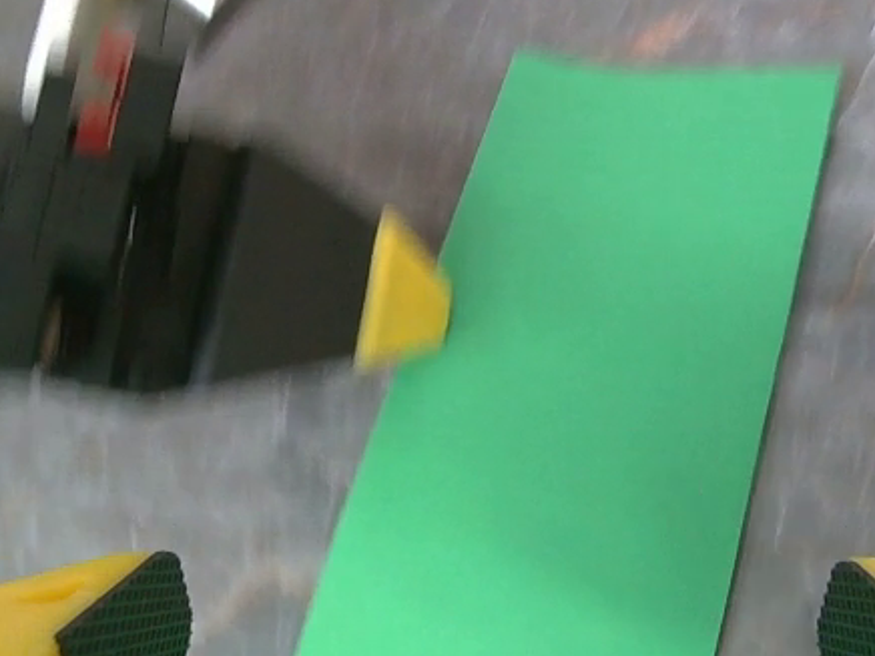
Quick sanity check: is the green sheet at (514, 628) closer than 300 mm to the end effector tips? Reply YES or NO.
YES
